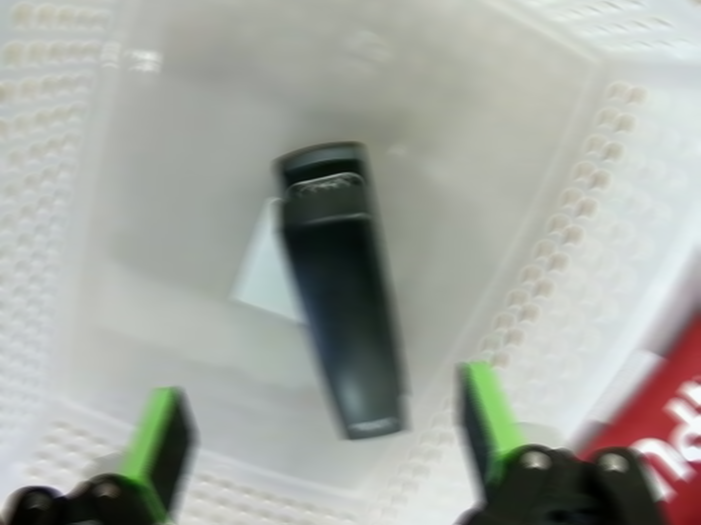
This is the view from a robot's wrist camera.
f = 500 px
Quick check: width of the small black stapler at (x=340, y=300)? 0.029 m
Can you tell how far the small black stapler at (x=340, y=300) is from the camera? 0.156 m
